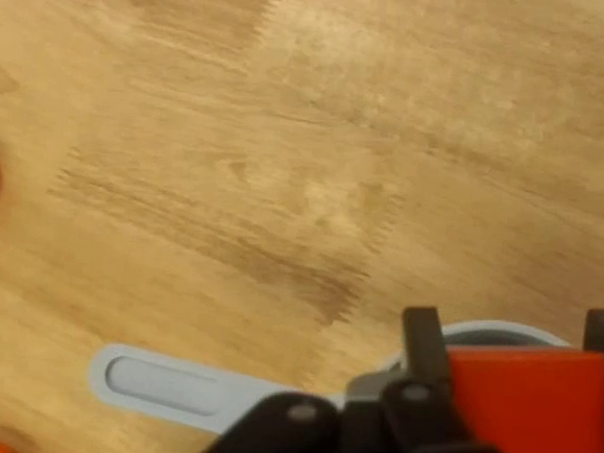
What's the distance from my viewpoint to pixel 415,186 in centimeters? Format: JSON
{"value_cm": 29.3}
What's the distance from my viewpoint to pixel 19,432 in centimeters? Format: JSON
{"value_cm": 30.8}
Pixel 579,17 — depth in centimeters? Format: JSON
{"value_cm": 29.2}
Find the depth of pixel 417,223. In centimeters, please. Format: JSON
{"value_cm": 29.0}
